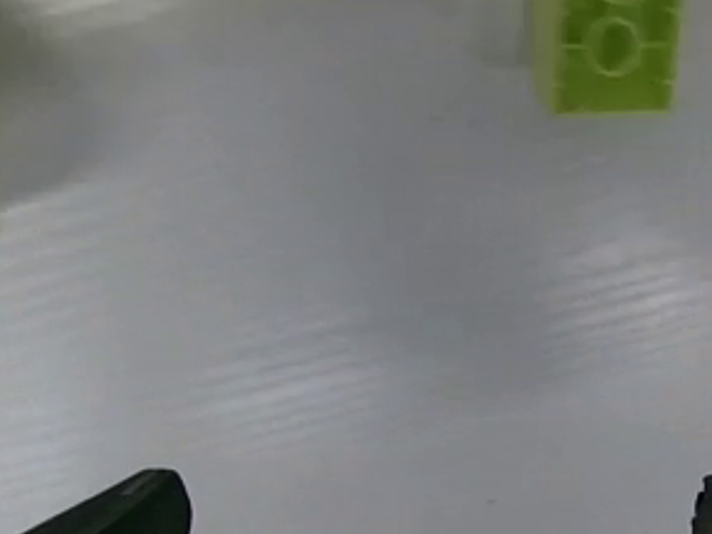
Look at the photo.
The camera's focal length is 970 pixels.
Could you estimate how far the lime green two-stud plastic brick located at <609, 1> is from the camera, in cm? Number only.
22.4
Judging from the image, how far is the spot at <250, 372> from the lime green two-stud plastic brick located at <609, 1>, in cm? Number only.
12.9
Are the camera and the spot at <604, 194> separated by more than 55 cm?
No
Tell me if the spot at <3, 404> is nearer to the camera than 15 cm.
No
